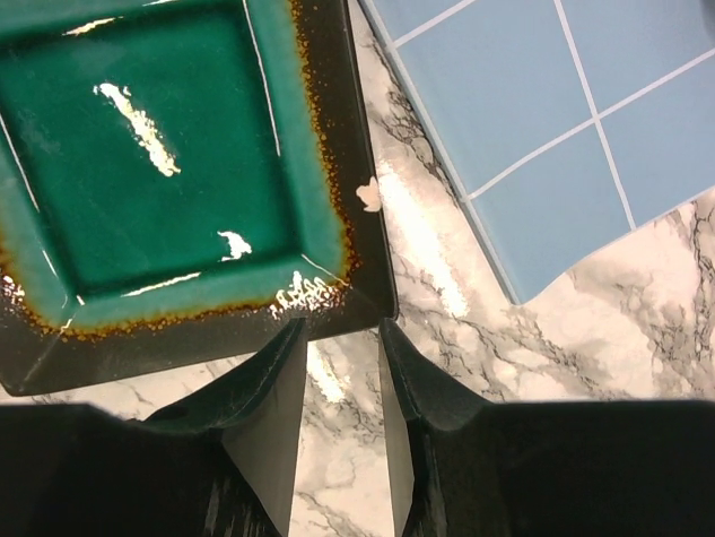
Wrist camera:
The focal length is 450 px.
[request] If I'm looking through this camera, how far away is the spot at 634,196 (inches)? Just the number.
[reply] 9.8
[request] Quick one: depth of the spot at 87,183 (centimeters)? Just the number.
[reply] 21.3
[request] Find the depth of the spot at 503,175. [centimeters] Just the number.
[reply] 23.5
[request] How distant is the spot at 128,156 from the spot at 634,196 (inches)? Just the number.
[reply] 10.6
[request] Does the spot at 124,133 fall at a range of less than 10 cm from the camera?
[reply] Nope.
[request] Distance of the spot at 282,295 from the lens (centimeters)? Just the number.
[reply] 24.1
